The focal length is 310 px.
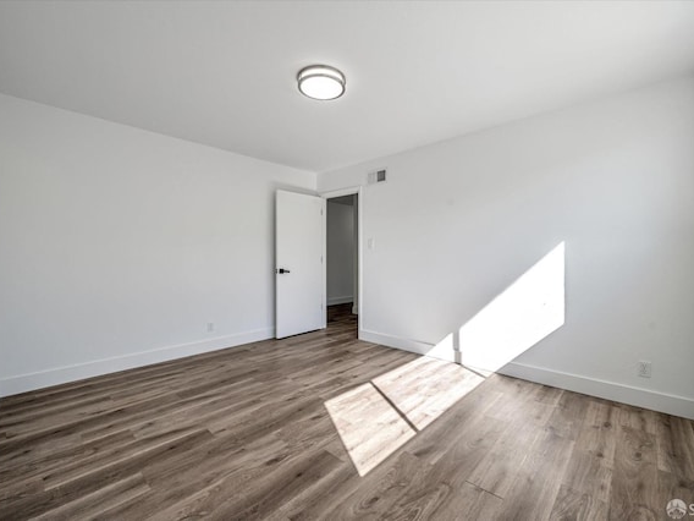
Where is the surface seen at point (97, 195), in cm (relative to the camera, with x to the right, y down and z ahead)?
(-251, -66, 327)

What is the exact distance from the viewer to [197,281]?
3976 millimetres

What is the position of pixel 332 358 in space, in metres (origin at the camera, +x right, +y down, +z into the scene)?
(-0.16, 1.17, 3.73)

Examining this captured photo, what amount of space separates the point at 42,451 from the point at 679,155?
4.85 meters

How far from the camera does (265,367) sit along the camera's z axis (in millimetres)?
3463

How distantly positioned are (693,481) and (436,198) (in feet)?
9.78

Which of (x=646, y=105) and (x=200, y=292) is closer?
(x=646, y=105)

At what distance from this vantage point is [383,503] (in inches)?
60.4

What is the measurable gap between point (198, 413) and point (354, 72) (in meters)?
2.86

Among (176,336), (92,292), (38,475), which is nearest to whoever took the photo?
(38,475)

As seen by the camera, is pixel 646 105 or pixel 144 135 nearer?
pixel 646 105

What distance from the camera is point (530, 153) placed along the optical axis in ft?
9.85

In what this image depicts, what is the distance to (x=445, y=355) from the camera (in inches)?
144

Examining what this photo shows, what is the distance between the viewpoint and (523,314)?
3.06 meters

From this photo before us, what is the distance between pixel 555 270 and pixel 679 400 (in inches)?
49.2

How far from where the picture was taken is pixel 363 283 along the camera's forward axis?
460 centimetres

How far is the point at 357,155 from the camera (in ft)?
14.3

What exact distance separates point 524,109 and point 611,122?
27.3 inches

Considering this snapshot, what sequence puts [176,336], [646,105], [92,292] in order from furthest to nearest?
[176,336], [92,292], [646,105]

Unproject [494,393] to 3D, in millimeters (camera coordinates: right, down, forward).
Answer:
(1323, 1187, 2765)

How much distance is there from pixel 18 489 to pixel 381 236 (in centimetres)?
376

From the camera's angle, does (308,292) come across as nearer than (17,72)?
No

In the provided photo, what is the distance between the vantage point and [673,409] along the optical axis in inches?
90.0
